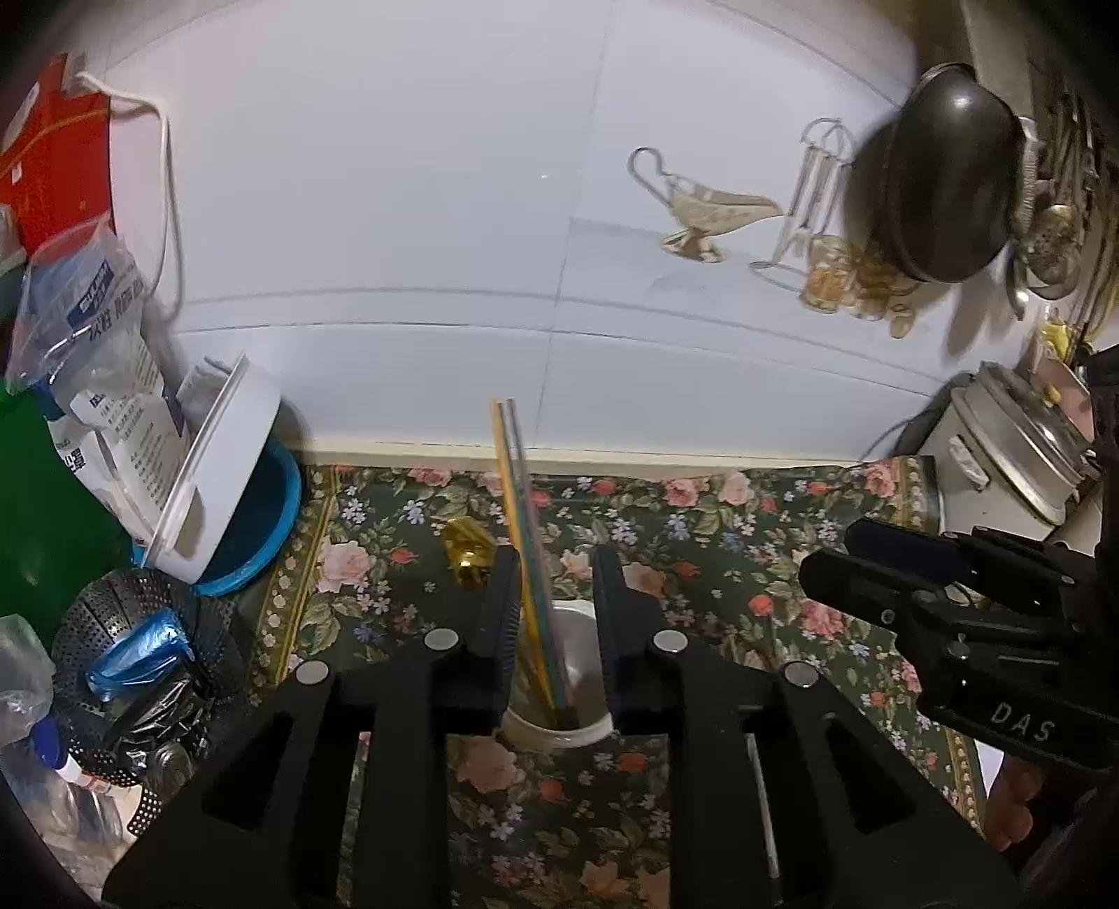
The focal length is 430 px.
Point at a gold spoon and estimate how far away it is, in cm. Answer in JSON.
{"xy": [466, 552], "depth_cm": 23.3}
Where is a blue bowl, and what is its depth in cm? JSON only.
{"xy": [259, 527], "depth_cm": 33.7}
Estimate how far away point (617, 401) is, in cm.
39.9
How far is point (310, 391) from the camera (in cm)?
34.9
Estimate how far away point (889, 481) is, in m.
0.407
